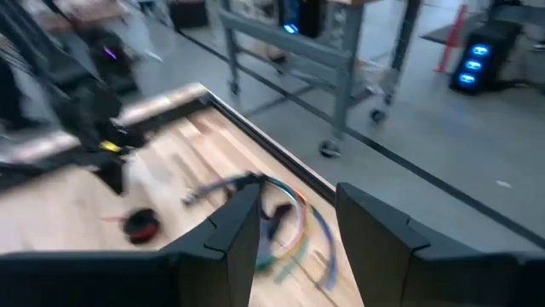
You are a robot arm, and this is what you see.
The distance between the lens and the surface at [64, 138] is 32.0 inches.
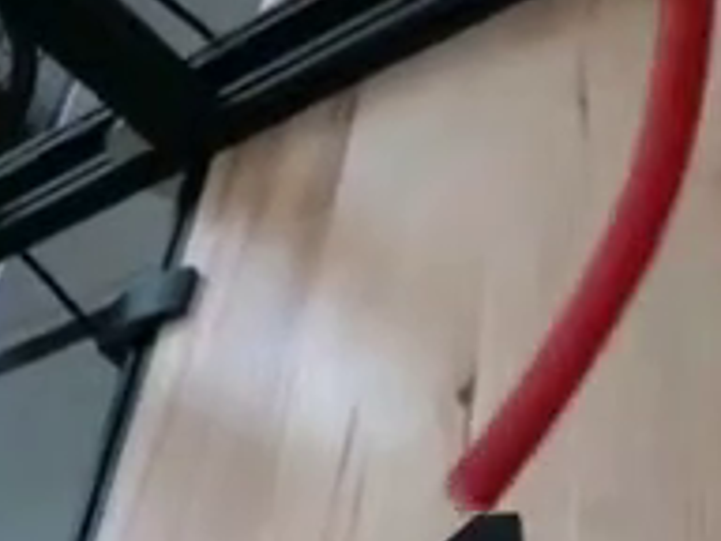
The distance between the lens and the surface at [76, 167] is 27.8 inches.
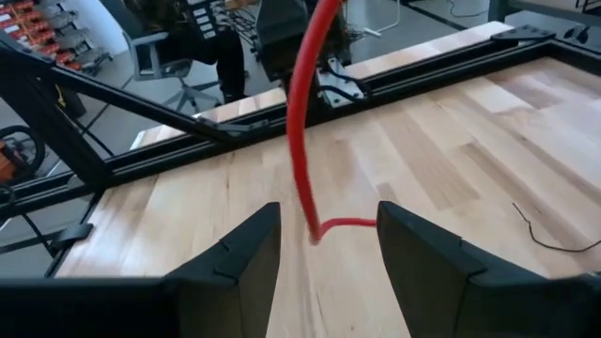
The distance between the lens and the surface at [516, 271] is 2.4 inches.
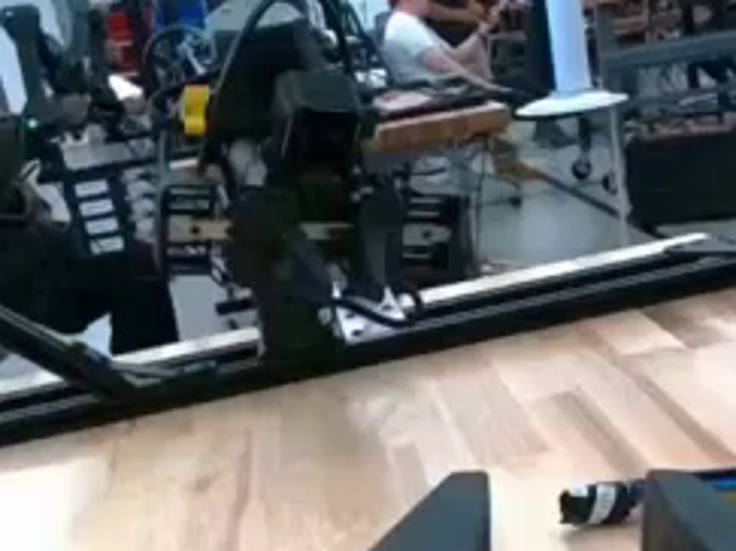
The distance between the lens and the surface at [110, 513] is 23.4 inches.
